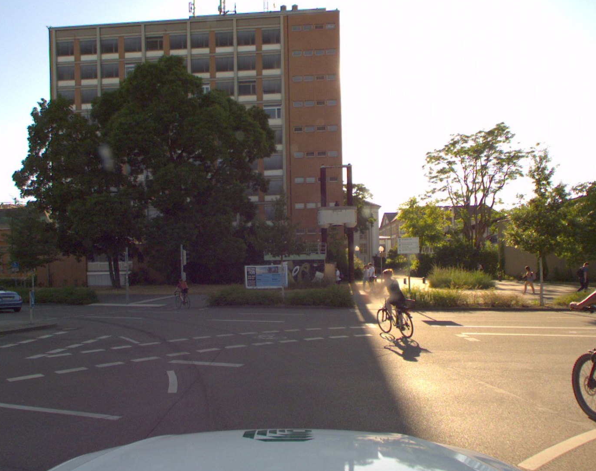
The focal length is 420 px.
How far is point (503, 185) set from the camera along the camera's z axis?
154ft

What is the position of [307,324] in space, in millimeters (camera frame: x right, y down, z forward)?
(260, 2890, 13454)

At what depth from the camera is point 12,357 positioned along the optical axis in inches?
321

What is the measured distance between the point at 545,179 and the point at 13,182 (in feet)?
119

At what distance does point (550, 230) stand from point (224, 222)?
74.0ft

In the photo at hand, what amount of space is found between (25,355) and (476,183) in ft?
155

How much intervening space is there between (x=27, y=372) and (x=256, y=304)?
51.6 ft

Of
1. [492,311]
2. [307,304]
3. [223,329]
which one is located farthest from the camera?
[307,304]

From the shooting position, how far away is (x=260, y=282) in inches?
1256

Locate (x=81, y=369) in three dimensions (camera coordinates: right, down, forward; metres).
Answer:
(-3.81, 2.32, 6.95)

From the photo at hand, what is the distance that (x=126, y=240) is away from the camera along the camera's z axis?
3239cm

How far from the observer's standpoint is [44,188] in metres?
31.5

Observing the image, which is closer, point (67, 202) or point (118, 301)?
point (118, 301)

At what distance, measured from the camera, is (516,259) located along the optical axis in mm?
40378

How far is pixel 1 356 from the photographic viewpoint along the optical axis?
327 inches

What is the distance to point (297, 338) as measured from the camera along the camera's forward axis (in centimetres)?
1056

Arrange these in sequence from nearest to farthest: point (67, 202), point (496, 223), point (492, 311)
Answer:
point (492, 311) → point (67, 202) → point (496, 223)

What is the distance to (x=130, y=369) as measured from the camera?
274 inches

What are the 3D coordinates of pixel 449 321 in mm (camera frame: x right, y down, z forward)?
(5025, 2891, 14219)

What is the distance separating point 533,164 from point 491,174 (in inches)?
1382

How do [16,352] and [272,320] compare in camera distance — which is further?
[272,320]

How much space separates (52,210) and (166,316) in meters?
23.9
